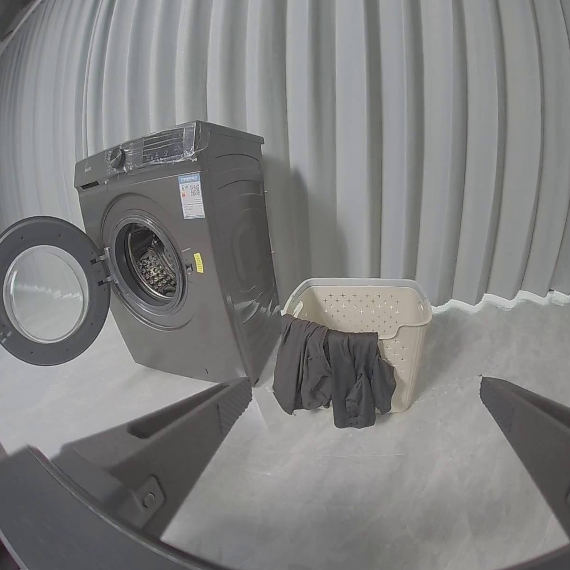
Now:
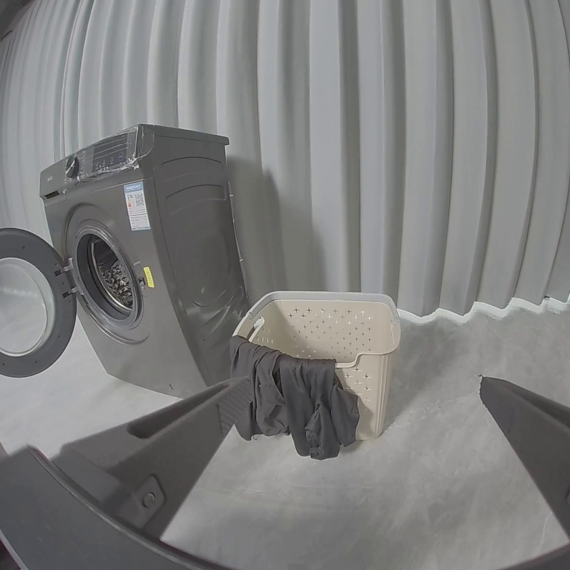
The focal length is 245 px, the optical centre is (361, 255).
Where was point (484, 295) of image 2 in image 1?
[493, 287]
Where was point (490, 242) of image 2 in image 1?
[499, 238]
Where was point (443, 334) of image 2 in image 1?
[457, 322]
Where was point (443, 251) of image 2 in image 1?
[456, 245]
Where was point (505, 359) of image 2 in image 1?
[514, 344]
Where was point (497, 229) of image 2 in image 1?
[506, 226]
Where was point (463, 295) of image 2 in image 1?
[474, 287]
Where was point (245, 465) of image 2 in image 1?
[285, 441]
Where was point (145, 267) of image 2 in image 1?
[195, 253]
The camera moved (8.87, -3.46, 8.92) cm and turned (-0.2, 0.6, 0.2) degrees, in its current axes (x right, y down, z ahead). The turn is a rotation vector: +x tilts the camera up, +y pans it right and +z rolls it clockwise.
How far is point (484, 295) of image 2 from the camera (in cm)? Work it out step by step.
Match in image 1: (493, 287)
Lens distortion: too large to triangulate
Estimated depth ≈ 118.1 cm
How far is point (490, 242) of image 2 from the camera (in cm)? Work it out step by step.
Match in image 1: (499, 238)
Lens distortion: too large to triangulate
Estimated depth ≈ 109.6 cm
